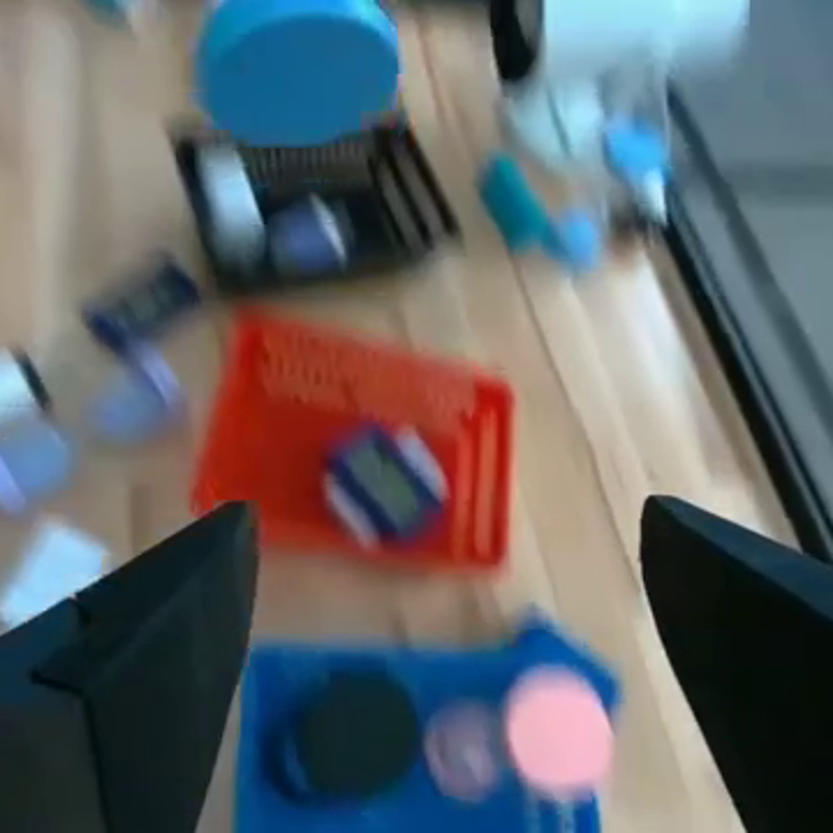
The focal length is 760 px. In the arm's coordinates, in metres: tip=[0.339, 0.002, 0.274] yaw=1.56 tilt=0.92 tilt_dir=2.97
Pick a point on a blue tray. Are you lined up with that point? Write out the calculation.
Blue tray: pixel (447, 674)
Going straight down, the gripper lands at: (317, 731)
Gap right in the image ≈ 0.064 m
Gap up in the image ≈ 0.034 m
Image right, in the arm's axes = (cos(yaw), sin(yaw)) = (cos(1.56), sin(1.56)) = (0.011, 1.000)
Image up, in the arm's axes = (-sin(yaw), cos(yaw)) = (-1.000, 0.011)
Move = gap right · image right + gap up · image up = 0.064 · (0.011, 1.000) + 0.034 · (-1.000, 0.011) = (-0.033, 0.064) m
Goal = tip + move = (0.339, 0.002) + (-0.033, 0.064) = (0.306, 0.066) m
Length of the move = √((-0.033)² + 0.064²) = 0.072 m
Lined up (within 0.02 m)? 0.072 ≥ 0.02, so no
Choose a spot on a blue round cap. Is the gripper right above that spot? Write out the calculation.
Blue round cap: pixel (297, 56)
Going straight down, the gripper lands at: (317, 731)
Gap right in the image ≈ -0.032 m
Gap up in the image ≈ 0.158 m
Image right, in the arm's axes = (cos(yaw), sin(yaw)) = (cos(1.56), sin(1.56)) = (0.011, 1.000)
Image up, in the arm's axes = (-sin(yaw), cos(yaw)) = (-1.000, 0.011)
Move = gap right · image right + gap up · image up = -0.032 · (0.011, 1.000) + 0.158 · (-1.000, 0.011) = (-0.158, -0.030) m
Goal = tip + move = (0.339, 0.002) + (-0.158, -0.030) = (0.181, -0.028) m
Length of the move = √((-0.158)² + (-0.030)²) = 0.161 m
Lined up (within 0.02 m)? 0.161 ≥ 0.02, so no
